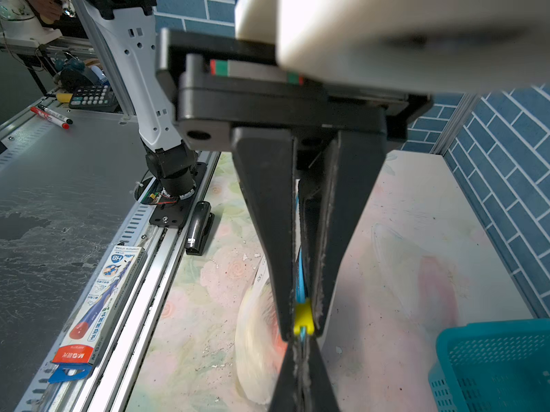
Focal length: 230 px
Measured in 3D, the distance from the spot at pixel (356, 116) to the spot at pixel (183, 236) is 48.7 cm.
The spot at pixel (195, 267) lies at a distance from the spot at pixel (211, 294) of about 6.4 cm.
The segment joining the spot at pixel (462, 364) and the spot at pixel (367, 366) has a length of 15.9 cm.
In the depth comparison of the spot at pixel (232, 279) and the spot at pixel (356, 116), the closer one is the spot at pixel (356, 116).
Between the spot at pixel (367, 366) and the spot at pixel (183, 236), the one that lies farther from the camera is the spot at pixel (183, 236).
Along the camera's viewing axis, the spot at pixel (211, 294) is 43.4 cm out.
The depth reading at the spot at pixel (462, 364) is 34.4 cm.
